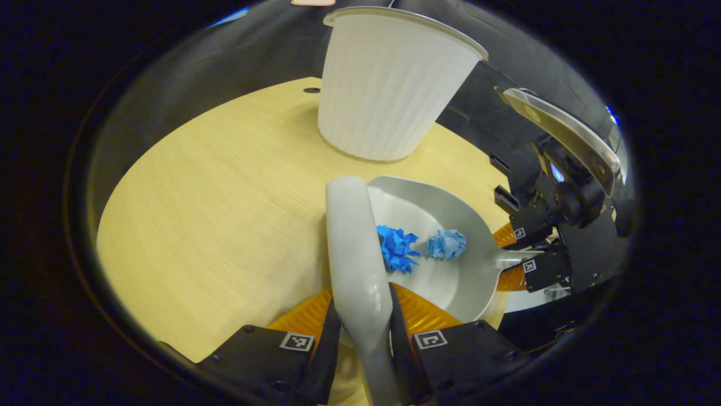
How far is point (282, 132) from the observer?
0.315 metres

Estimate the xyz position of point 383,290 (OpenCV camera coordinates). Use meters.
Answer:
(0.015, 0.066, 0.108)

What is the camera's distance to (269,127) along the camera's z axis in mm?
316

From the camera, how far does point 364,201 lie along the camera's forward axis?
14.4 cm

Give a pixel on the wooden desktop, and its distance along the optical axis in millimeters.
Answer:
(213,190), 212 millimeters

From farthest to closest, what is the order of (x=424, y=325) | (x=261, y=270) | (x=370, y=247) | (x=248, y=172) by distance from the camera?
(x=248, y=172), (x=261, y=270), (x=370, y=247), (x=424, y=325)

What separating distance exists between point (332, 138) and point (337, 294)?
0.906ft

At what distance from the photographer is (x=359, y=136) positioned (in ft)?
0.892

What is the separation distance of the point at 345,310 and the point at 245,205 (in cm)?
20.6

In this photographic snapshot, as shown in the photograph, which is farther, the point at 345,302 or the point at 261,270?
the point at 261,270

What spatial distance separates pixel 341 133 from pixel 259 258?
242 mm

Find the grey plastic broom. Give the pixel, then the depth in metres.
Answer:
[353,242], 0.124 metres

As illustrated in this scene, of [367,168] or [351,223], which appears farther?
[367,168]

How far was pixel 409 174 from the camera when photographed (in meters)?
0.330

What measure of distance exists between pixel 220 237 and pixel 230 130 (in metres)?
0.272

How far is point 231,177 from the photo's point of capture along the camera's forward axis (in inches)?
9.17

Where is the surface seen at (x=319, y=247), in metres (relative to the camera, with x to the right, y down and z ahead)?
(-0.050, 0.061, 0.210)

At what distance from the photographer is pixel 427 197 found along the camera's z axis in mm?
243

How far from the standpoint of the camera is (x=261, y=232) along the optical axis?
0.203 meters
